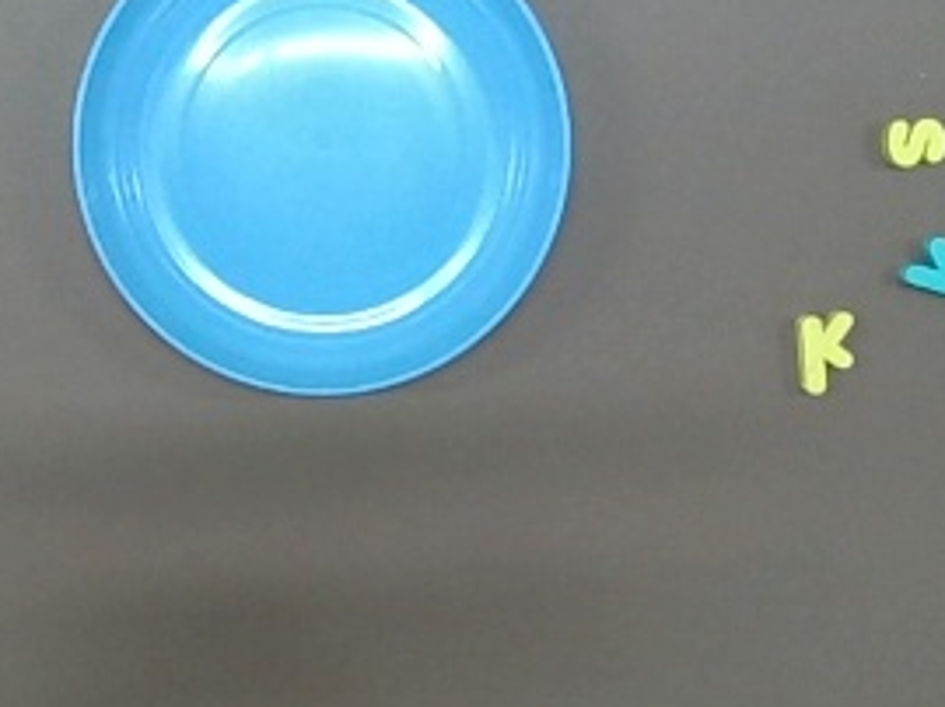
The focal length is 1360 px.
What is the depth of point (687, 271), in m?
0.57
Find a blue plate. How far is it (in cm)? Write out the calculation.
Pixel: (323, 103)
Edges: (75, 145), (568, 145)
Size in pixels = 568 − 75 = 493 px
Real size ≈ 19.7 cm
Distance from the camera = focal length × real size / size in pixels = 1360 × 19.7 / 493 = 54.3 cm
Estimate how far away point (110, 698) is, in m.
0.59
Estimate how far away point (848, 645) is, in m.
0.58
